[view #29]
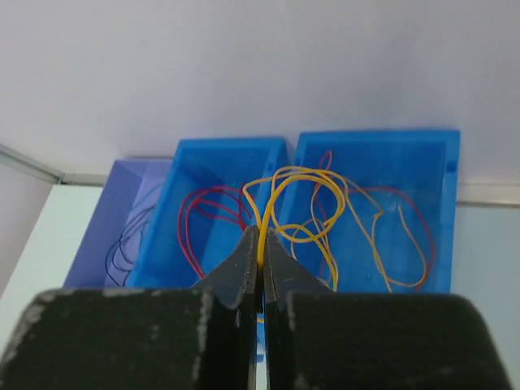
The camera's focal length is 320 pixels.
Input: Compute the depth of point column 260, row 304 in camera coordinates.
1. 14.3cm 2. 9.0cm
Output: 2
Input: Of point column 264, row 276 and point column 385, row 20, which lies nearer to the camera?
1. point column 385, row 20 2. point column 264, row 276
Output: 2
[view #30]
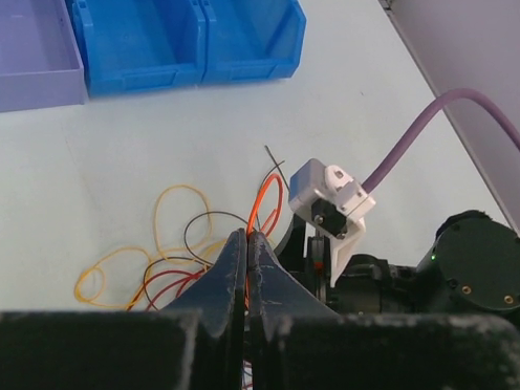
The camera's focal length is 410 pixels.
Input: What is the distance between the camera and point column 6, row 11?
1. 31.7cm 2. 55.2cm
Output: 2
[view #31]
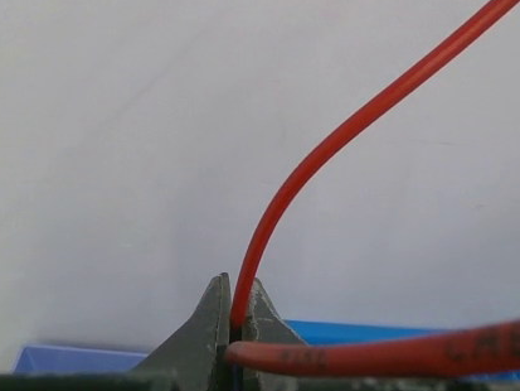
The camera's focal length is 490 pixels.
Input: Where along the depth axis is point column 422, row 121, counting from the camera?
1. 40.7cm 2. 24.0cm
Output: 2
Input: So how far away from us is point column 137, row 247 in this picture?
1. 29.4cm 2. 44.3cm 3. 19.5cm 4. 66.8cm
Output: 1
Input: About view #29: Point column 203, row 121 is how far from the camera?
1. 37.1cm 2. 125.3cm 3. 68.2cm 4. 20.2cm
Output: 1
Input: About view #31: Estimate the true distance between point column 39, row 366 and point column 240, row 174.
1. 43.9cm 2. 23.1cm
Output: 2
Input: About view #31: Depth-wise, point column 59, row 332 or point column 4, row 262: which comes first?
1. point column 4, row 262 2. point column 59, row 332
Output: 1
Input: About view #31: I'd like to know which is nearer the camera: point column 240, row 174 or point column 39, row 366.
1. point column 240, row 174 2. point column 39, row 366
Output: 1
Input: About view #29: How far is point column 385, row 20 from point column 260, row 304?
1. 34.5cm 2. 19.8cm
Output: 2
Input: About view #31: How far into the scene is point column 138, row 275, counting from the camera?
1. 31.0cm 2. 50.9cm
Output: 1
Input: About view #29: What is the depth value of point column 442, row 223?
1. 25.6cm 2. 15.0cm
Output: 1
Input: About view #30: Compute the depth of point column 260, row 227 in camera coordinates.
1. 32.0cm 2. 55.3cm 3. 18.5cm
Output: 2
